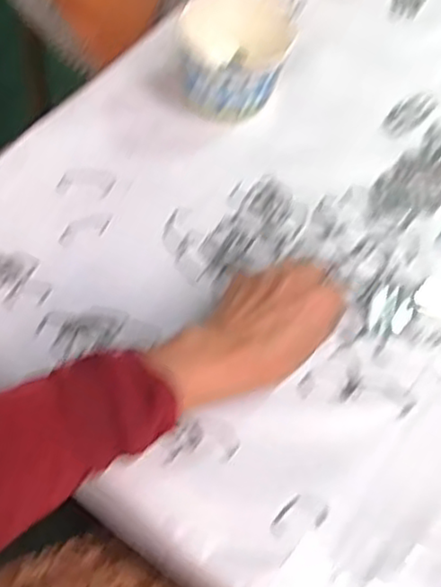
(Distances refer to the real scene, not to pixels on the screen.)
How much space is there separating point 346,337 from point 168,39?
30.5cm

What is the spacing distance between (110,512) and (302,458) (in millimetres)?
134

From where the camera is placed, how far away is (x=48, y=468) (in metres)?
0.37

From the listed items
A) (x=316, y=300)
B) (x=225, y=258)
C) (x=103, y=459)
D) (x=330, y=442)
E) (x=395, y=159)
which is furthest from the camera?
(x=395, y=159)

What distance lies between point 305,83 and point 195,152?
136 mm

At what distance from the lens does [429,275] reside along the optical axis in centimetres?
55.7

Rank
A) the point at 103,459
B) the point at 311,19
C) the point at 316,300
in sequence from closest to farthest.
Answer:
the point at 103,459
the point at 316,300
the point at 311,19

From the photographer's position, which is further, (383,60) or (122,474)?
(383,60)

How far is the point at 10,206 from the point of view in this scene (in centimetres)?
53.7

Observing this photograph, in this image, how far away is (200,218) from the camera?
55.4 cm

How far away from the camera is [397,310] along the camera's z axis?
21.10 inches

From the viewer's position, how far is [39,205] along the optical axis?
542 mm

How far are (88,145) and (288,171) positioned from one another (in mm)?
171

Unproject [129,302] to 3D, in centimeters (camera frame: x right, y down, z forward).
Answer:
(-6.8, 0.7, 51.2)

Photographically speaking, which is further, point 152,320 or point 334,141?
point 334,141

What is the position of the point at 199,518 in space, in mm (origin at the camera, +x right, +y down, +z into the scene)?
(-14, 146, 455)

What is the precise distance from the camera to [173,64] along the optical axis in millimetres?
600

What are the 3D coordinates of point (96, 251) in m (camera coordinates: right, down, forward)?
(-0.097, -0.033, 0.532)

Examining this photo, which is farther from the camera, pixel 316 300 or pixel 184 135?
pixel 184 135

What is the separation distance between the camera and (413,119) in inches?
24.83

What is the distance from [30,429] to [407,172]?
1.295ft

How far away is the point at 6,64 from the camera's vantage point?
1.73m

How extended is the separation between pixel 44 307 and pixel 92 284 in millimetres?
39
